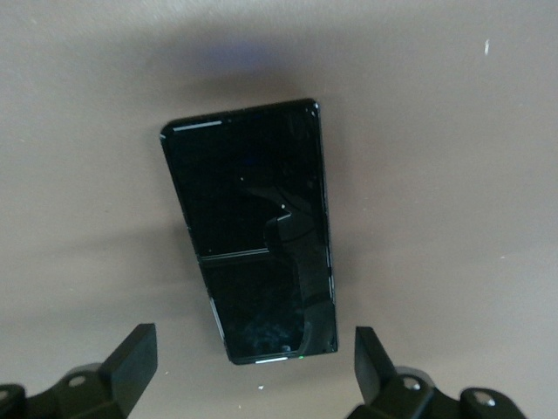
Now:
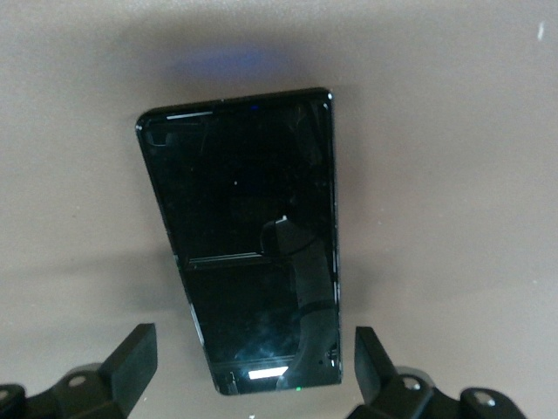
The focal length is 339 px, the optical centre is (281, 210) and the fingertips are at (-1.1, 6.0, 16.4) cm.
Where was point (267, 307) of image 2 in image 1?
[271, 285]
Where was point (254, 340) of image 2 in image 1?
[260, 314]
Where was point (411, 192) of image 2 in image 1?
[390, 182]
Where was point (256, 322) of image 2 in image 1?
[262, 298]
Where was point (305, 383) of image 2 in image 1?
[307, 353]
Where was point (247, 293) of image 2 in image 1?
[253, 269]
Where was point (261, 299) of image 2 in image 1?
[267, 278]
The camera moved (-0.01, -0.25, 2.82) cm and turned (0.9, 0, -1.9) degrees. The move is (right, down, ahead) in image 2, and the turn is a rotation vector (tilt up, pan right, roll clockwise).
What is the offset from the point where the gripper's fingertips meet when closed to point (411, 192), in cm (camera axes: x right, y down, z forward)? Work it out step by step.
Same point in image 1: (390, 182)
Lens distortion: small
Corrected for the turn = (390, 182) rotated by (-0.9, 0, 1.9) degrees = (391, 191)
Parallax in x = 391 - 411 = -20 px
Pixels from centre = 391 - 281 = 110 px
Depth = (focal length * move right - pixels from centre * move ahead) / parallax = (339 * (-0.01) - 110 * 2.82) / (-20) = (-3.39 - 310.2) / (-20) = -313.59 / (-20) = 15.7 cm
Right of the camera = (x - centre x) * depth / focal length = (411 - 281) * 15.7 / 339 = 6.0 cm
Down from the camera = (y - centre y) * depth / focal length = (192 - 210) * 15.7 / 339 = -0.8 cm
From the fingertips = (right, down, depth) - fingertips = (6.0, -0.8, 15.7) - (-1.1, 6.0, 16.4) = (7.1, -6.8, -0.7) cm
If I closed now, would that point be between the fingertips? no
